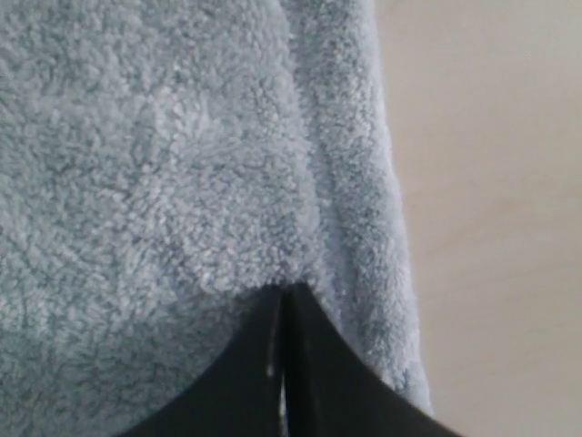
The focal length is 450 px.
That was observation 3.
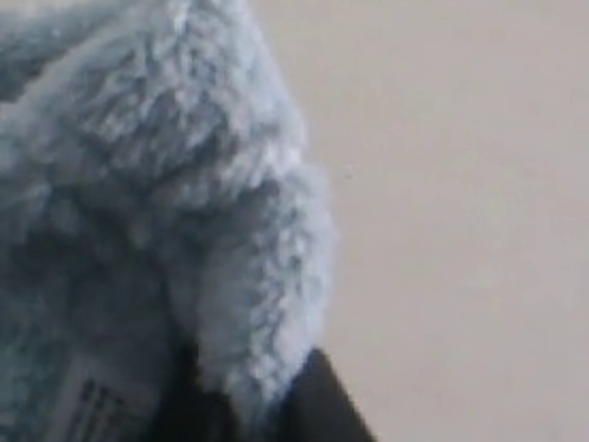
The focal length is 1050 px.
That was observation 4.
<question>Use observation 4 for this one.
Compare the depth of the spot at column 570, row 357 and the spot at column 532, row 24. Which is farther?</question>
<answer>the spot at column 532, row 24</answer>
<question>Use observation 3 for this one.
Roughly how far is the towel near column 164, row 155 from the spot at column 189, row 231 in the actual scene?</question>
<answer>20 mm</answer>
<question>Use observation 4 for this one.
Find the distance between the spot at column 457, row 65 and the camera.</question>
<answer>606 mm</answer>
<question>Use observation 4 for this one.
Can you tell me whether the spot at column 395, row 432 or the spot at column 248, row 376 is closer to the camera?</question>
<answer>the spot at column 248, row 376</answer>
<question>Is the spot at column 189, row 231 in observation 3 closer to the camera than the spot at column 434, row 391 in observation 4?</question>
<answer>yes</answer>
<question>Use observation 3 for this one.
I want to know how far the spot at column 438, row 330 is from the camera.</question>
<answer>131 mm</answer>
